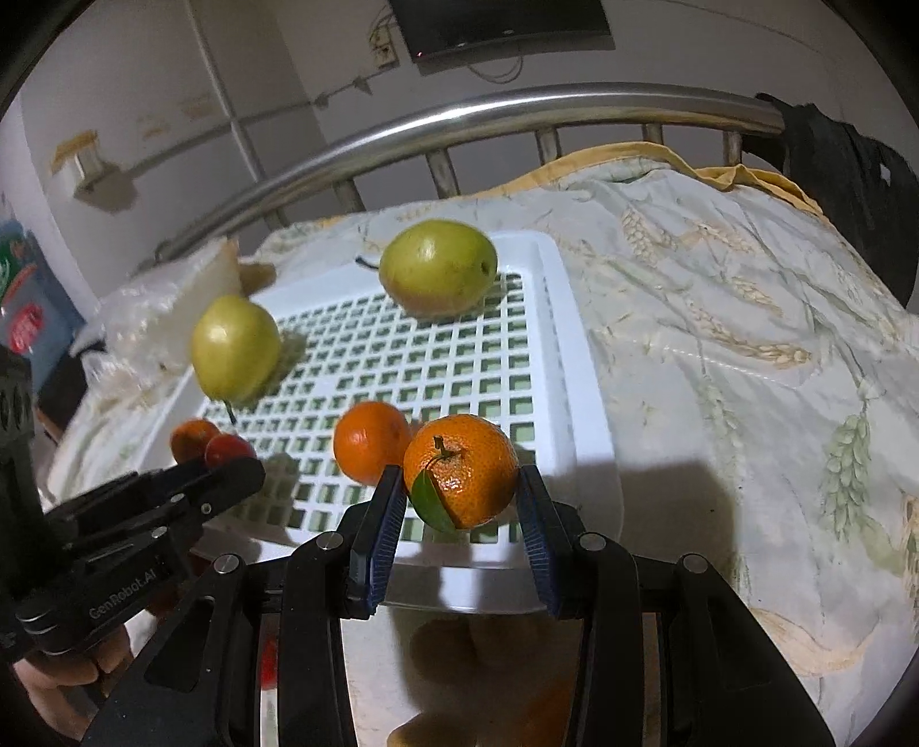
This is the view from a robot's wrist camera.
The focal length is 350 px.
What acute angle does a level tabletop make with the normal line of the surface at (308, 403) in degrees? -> 87°
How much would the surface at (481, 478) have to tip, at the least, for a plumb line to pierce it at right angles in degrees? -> 45°
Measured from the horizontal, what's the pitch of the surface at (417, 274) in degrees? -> 56°
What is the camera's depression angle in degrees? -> 47°
